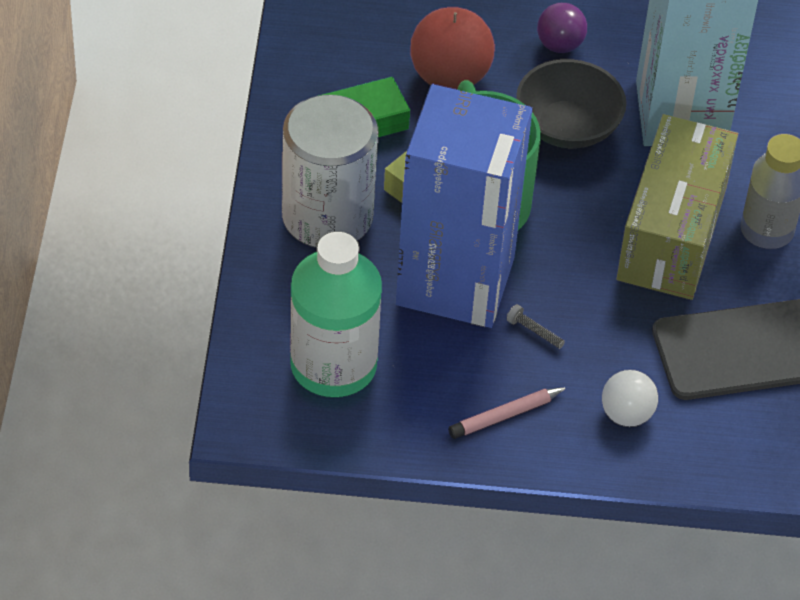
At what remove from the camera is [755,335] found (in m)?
2.07

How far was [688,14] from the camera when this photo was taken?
2.07 meters

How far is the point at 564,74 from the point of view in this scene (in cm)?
221.6

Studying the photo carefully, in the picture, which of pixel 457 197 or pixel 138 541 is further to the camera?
pixel 138 541

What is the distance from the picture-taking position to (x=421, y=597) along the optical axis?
103.13 inches

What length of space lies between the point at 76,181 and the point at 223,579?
550 millimetres

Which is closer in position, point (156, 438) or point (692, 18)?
point (692, 18)

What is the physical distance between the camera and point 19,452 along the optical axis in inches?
106.57

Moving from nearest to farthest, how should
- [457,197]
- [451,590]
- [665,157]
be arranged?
1. [457,197]
2. [665,157]
3. [451,590]

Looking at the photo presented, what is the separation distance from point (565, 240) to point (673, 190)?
0.344 ft

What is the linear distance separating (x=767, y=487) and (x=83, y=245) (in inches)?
43.64

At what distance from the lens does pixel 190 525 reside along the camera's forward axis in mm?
2661

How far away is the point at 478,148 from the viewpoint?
1.94 meters

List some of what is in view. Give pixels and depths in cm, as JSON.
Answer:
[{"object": "bowl", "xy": [573, 102], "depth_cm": 221.8}, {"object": "bolt", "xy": [533, 326], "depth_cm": 206.0}]

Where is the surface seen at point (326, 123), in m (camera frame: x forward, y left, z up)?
(2.049, 0.057, 0.138)

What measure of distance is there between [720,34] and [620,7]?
0.714 feet

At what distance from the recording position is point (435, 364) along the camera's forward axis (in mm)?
2046

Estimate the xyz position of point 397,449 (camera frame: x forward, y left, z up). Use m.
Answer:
(1.995, 0.002, -0.114)
